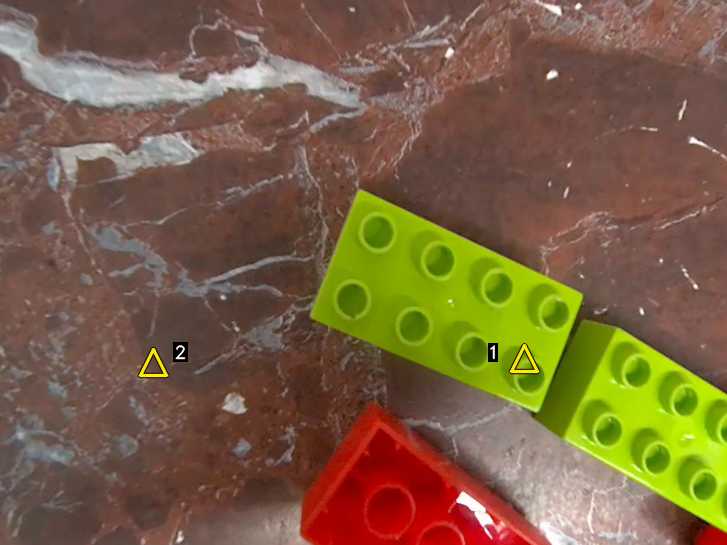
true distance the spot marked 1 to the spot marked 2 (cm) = 9.7
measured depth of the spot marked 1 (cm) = 12.5
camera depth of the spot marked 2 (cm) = 14.0
